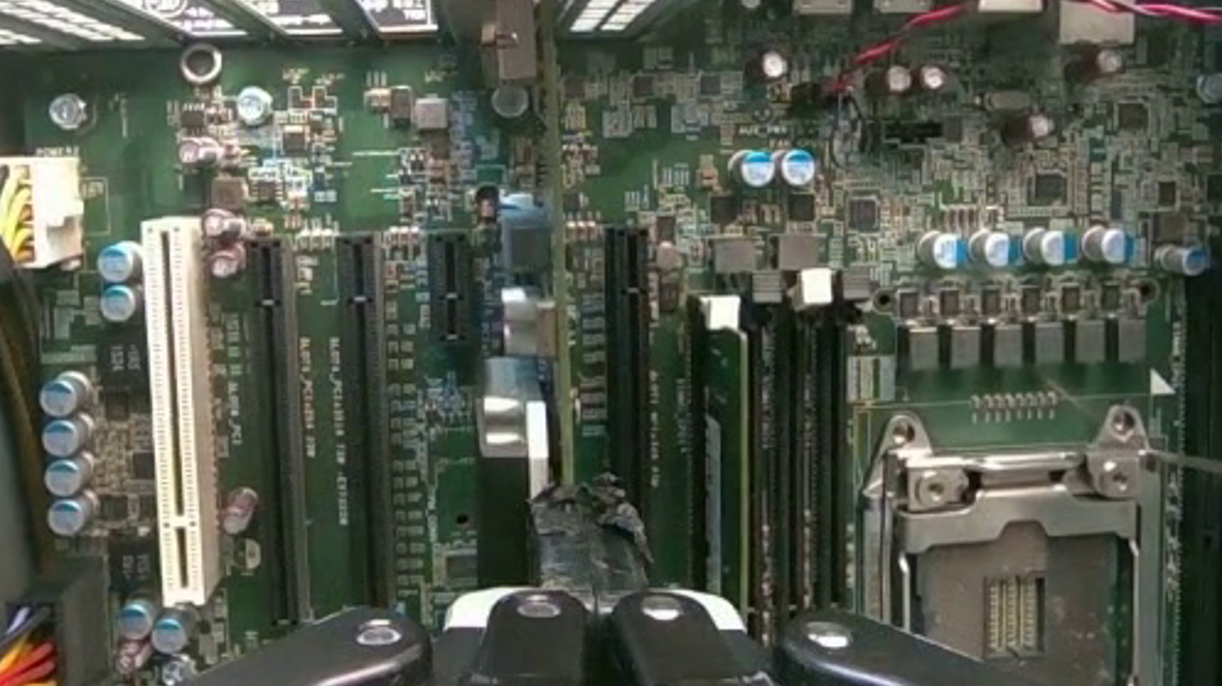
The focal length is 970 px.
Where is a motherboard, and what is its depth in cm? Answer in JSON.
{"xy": [856, 320], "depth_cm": 22.0}
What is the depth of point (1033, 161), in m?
0.232
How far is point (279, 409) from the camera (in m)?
0.224
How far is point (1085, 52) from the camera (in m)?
0.229
